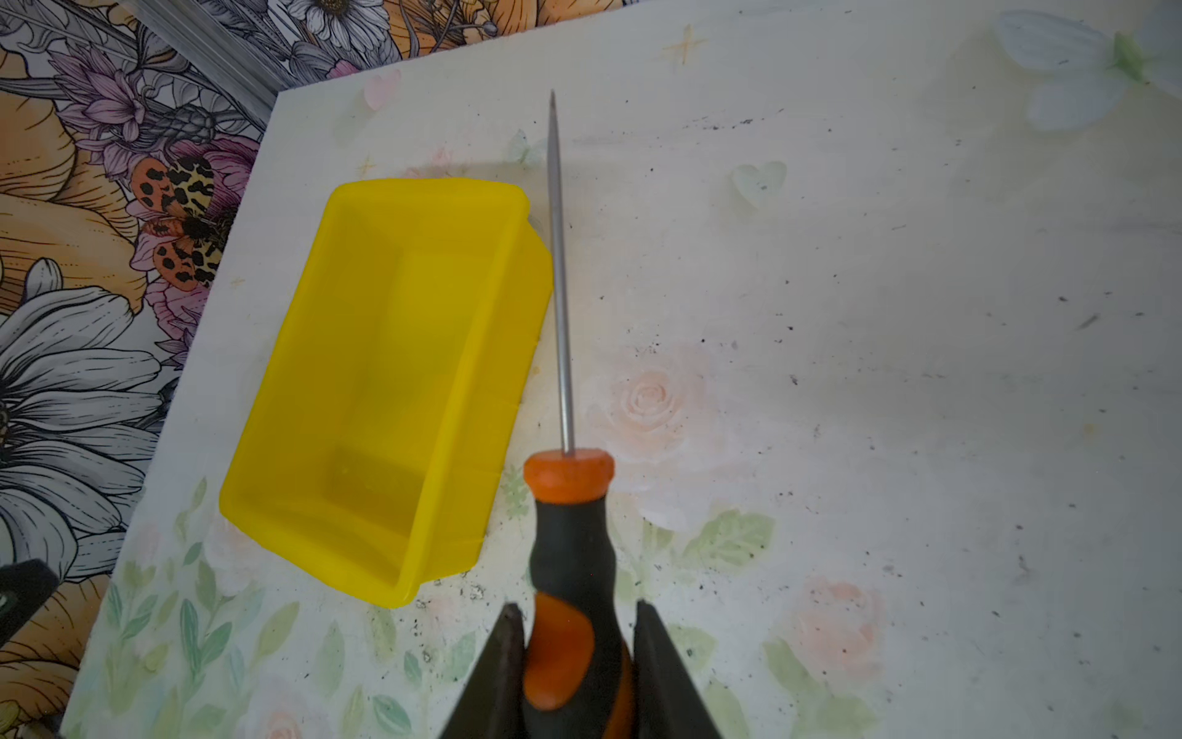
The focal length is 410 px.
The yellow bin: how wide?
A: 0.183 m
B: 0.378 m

A

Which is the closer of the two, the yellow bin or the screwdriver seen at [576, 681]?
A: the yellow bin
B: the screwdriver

B

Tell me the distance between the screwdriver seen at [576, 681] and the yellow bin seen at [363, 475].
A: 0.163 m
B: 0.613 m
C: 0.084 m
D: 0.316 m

D

